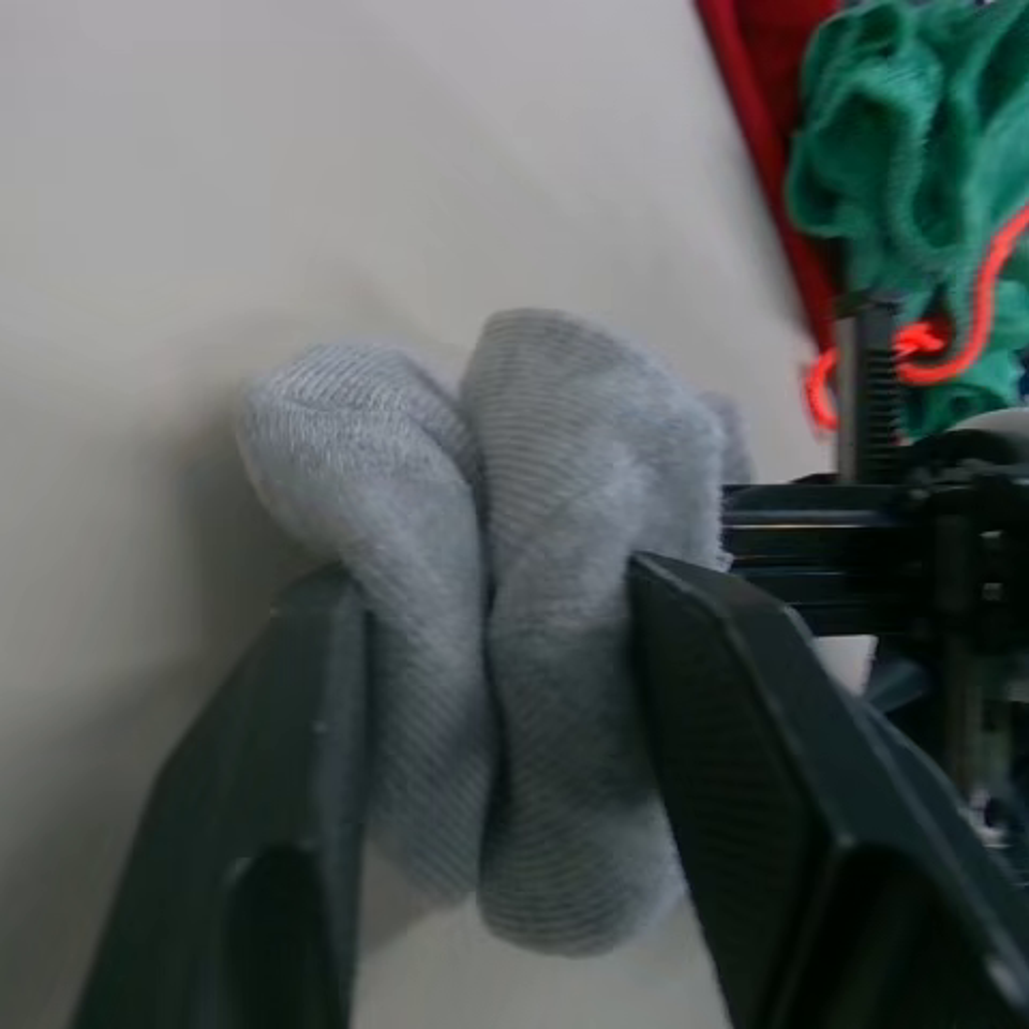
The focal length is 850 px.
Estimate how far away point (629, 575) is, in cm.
9.2
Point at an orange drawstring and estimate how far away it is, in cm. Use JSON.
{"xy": [918, 337], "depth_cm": 33.8}
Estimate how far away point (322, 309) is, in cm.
12.1
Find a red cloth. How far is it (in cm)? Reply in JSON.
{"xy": [757, 37], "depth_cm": 34.3}
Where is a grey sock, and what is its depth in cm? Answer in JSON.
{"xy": [356, 449], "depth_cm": 9.6}
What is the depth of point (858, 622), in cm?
15.1
